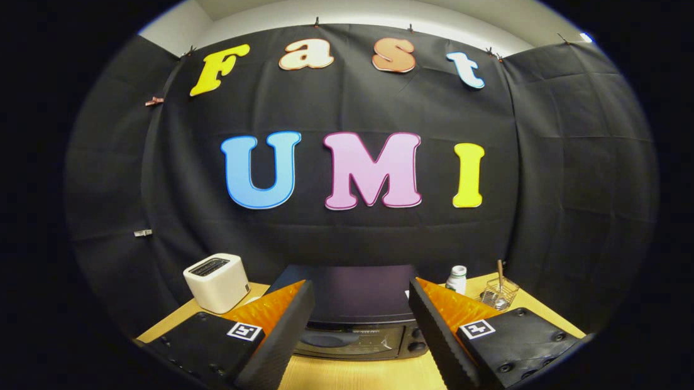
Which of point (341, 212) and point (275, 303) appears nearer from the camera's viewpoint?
point (275, 303)

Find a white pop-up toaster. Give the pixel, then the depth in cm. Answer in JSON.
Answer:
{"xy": [216, 282], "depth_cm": 44.7}

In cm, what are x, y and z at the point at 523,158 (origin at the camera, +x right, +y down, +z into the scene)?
(89.6, -22.0, 75.3)

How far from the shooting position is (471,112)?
764 millimetres

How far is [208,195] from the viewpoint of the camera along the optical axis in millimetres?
737

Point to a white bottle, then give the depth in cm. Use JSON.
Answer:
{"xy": [457, 279], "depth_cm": 41.5}

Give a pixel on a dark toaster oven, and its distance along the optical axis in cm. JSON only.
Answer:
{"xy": [356, 304], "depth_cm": 33.0}

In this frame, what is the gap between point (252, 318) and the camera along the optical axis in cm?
8.2

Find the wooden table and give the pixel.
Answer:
(359, 385)

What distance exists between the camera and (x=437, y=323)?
0.075m

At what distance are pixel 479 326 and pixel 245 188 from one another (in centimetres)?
83.0

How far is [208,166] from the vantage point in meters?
0.733

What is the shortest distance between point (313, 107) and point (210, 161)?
50.9cm

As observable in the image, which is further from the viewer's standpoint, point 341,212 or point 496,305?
point 341,212

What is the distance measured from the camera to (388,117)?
2.469ft

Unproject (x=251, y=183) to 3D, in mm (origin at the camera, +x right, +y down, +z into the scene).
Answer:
(-375, -53, 744)

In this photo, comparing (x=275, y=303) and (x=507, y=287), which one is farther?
(x=507, y=287)

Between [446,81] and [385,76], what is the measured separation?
30.6 cm

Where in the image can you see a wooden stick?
(500,270)

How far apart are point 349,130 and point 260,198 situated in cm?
45.1

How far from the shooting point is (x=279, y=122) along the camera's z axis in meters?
0.741

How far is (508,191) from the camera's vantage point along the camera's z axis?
2.570 feet
